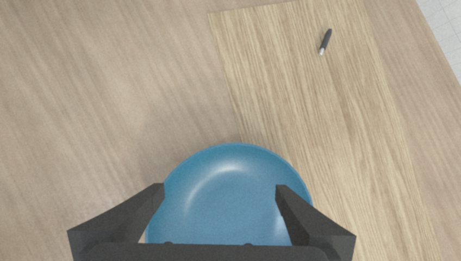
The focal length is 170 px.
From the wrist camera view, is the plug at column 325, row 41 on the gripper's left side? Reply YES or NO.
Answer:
NO
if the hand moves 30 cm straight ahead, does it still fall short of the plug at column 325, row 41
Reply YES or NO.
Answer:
NO
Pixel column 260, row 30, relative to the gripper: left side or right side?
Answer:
Right
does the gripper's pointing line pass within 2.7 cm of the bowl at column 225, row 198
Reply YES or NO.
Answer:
NO
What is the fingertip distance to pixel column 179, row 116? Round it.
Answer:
13 cm
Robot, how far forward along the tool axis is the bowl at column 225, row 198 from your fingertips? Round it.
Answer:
7 cm
